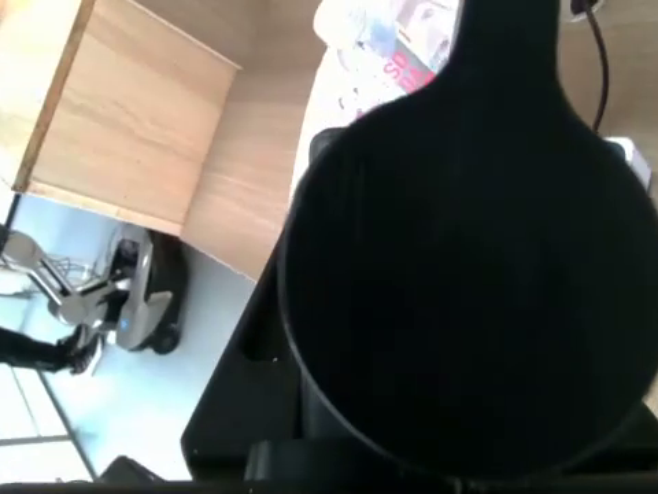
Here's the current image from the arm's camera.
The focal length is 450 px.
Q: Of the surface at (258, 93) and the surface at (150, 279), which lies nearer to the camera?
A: the surface at (258, 93)
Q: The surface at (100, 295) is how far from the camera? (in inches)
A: 73.1 inches
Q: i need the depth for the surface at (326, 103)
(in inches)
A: 19.4 inches
